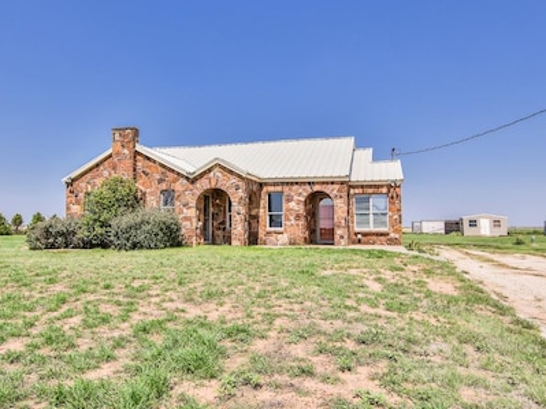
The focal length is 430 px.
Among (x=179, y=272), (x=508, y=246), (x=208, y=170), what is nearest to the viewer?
(x=179, y=272)

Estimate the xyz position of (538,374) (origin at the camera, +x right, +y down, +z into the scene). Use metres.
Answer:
(3.13, 2.00, 5.36)

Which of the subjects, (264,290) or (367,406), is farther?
(264,290)

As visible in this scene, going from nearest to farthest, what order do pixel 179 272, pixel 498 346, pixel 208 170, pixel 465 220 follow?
pixel 498 346, pixel 179 272, pixel 208 170, pixel 465 220

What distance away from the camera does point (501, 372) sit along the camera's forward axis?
209 inches

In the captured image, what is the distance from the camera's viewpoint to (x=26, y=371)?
4.82 metres

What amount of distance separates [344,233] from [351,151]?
5977 millimetres

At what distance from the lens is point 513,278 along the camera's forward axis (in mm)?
13373

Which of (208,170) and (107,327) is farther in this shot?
(208,170)

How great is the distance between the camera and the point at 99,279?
950cm

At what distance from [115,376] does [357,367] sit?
271 cm

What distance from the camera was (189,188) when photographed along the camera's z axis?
2120 centimetres

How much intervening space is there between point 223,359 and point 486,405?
2.81 metres

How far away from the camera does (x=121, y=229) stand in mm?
18365

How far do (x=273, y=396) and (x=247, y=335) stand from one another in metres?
1.63

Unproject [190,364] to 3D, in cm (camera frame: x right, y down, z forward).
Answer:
(-93, 180, 495)

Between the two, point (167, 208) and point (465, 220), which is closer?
point (167, 208)

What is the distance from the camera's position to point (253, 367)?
5.01 metres

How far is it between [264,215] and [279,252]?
558cm

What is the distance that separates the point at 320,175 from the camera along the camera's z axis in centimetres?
2178

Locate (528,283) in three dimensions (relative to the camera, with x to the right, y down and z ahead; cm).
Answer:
(706, 219, 1241)

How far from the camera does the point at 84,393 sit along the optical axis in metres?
4.27

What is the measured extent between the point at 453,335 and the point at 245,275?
5.11m
